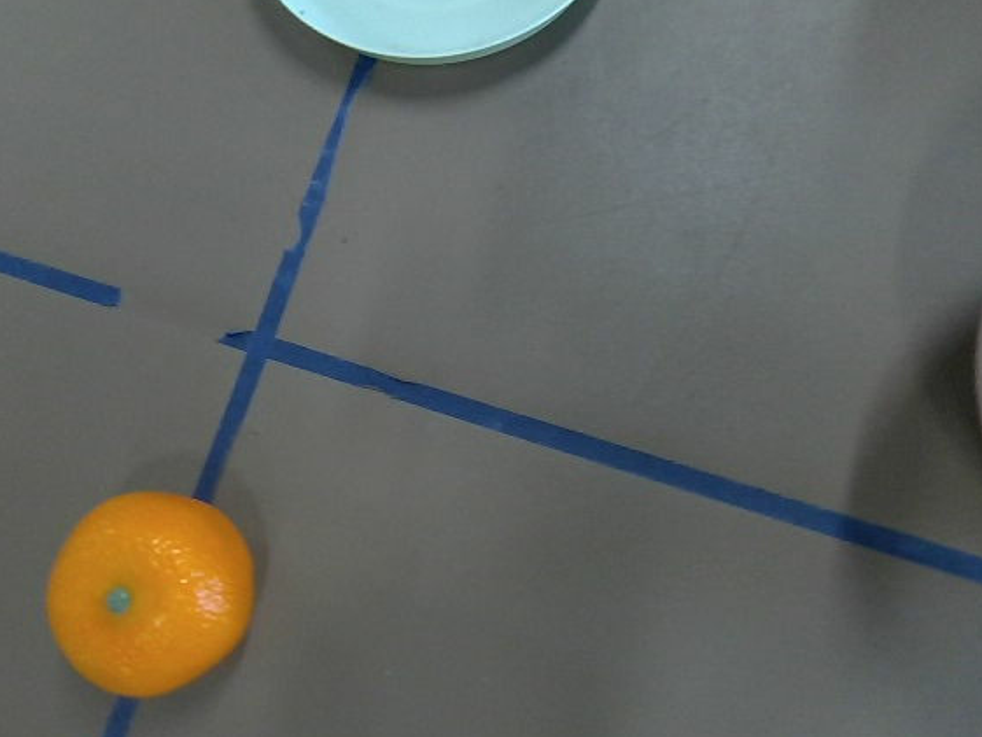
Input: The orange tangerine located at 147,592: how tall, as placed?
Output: 0.056 meters
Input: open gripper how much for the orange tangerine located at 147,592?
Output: 0.075 meters
